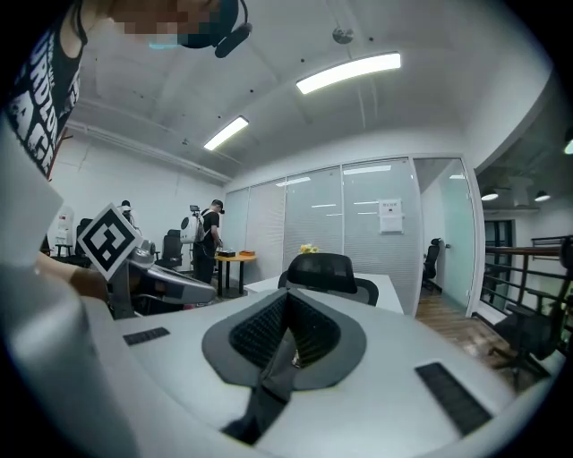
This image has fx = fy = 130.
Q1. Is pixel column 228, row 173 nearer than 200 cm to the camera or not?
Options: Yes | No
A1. No

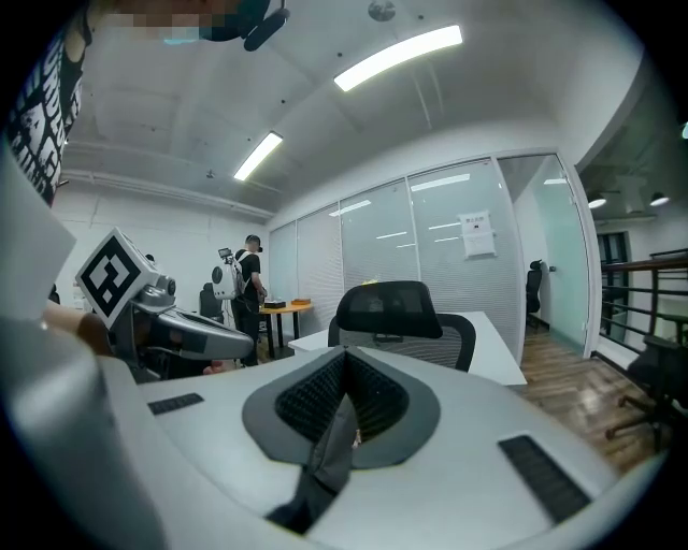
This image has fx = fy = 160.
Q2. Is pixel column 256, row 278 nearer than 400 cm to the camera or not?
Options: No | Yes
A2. Yes

